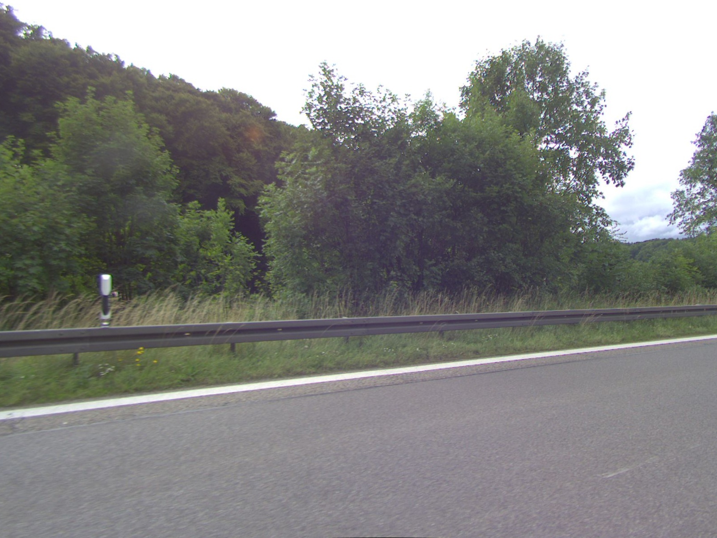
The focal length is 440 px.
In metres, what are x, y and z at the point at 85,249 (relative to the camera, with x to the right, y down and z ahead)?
(-7.06, -0.47, 11.94)

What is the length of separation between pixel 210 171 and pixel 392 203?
49.7m

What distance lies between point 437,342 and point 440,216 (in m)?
3.94

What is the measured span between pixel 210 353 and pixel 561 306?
856 cm

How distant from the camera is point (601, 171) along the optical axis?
20236mm

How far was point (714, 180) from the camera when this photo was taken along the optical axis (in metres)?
43.8

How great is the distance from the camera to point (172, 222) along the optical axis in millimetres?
13868

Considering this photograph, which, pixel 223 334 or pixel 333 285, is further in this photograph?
pixel 333 285

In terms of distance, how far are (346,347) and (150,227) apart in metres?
9.82

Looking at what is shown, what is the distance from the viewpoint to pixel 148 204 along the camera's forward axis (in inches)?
493

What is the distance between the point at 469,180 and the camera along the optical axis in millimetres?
12917

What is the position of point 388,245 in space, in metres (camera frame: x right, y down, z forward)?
(0.73, -0.55, 10.44)

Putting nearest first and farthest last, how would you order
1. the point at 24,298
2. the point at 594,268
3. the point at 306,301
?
the point at 306,301, the point at 24,298, the point at 594,268

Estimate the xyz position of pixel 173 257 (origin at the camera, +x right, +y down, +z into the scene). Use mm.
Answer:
(-5563, -327, 13720)

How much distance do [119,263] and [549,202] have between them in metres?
12.2

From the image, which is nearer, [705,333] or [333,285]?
[333,285]

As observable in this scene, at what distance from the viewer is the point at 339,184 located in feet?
34.3

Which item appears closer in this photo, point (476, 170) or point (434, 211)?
point (434, 211)

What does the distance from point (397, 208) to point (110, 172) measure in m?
8.09

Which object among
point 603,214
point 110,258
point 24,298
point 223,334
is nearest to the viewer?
point 223,334

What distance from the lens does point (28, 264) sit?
34.0ft

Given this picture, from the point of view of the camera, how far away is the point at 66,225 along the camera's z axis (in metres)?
10.9

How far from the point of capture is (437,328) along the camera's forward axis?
8.64 m
